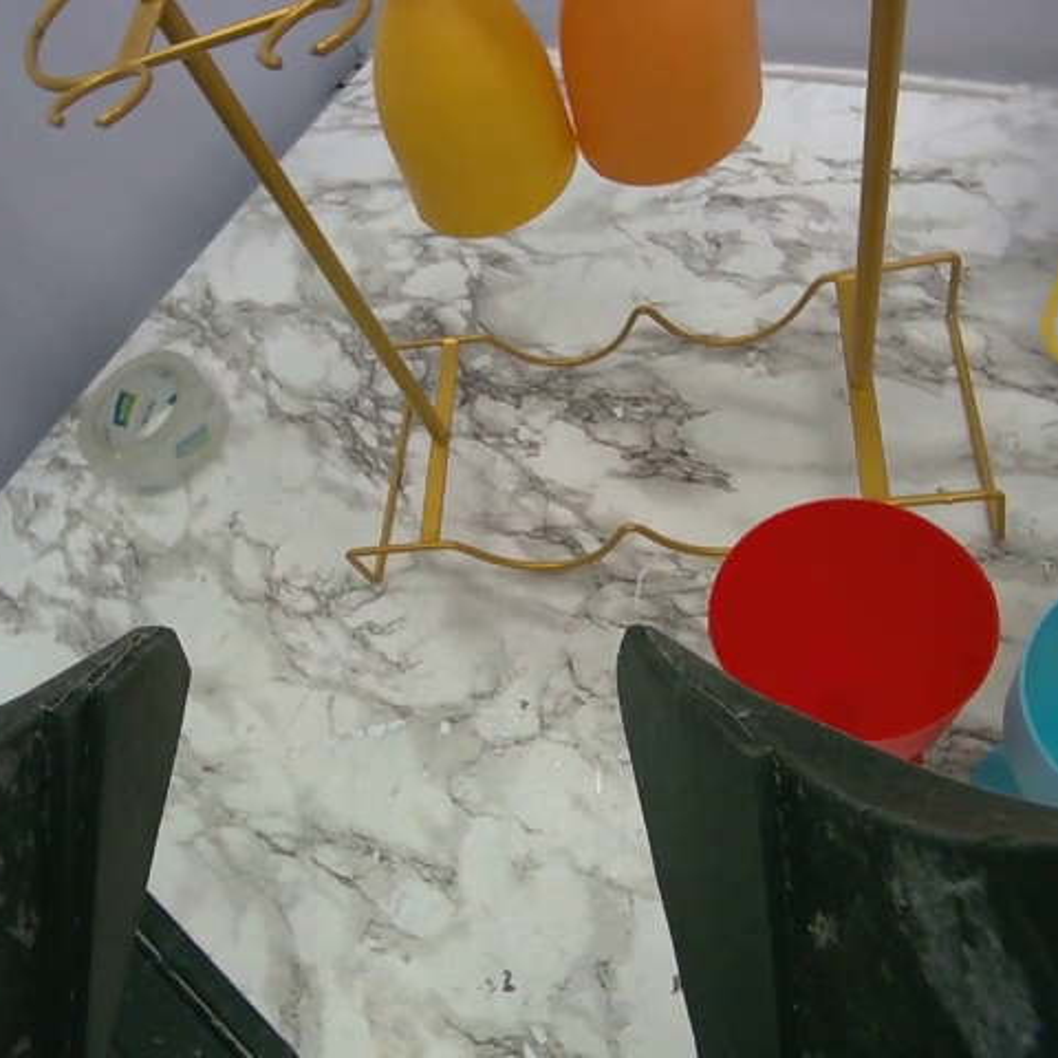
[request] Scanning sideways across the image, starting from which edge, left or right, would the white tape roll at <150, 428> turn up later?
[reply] right
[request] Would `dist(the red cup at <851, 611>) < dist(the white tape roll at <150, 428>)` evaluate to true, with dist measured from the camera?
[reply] yes
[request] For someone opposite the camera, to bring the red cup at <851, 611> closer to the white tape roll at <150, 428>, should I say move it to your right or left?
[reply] right
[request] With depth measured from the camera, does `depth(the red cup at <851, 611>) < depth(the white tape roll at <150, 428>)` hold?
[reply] yes
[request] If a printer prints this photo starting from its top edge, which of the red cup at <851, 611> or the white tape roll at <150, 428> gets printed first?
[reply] the white tape roll
